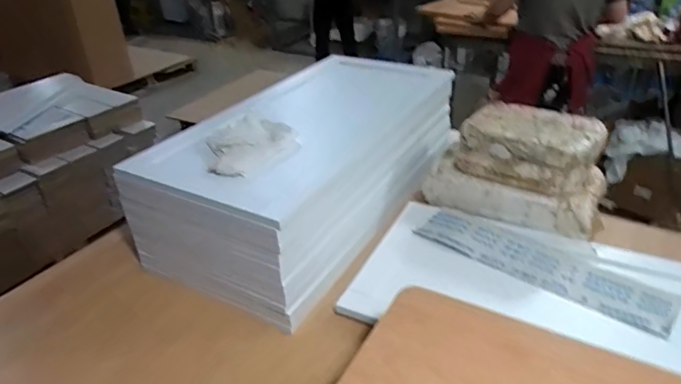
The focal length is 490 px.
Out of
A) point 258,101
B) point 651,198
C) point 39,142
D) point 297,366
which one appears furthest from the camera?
point 651,198

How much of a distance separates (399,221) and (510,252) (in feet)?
0.725

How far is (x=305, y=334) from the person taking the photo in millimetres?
801

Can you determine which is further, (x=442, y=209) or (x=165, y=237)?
(x=442, y=209)

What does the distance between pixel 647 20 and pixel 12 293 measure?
251.4 centimetres

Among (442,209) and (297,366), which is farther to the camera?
(442,209)

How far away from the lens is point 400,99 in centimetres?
112.1

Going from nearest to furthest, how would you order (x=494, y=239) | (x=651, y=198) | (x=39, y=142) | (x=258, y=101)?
1. (x=494, y=239)
2. (x=258, y=101)
3. (x=39, y=142)
4. (x=651, y=198)

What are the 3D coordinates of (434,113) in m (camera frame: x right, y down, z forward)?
(0.231, -0.192, 1.212)

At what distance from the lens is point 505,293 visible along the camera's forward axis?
86.0cm

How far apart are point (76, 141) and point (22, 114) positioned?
0.281 meters

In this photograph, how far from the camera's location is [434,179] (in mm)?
1045

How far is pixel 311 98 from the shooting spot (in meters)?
1.115

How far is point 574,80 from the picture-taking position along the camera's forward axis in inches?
80.45

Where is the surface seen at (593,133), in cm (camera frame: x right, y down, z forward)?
(49.6, -11.5, 96.7)

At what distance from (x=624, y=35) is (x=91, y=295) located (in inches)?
90.73

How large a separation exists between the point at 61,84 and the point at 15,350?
1863 millimetres

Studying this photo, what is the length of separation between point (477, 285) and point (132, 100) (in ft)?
6.248

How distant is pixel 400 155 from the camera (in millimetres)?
1062

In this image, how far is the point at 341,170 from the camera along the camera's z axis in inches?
33.04

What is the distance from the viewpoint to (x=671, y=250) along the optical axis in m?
1.000

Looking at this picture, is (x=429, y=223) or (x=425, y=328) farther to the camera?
(x=429, y=223)

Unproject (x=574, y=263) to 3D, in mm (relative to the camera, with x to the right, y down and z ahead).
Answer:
(428, 131, 902)
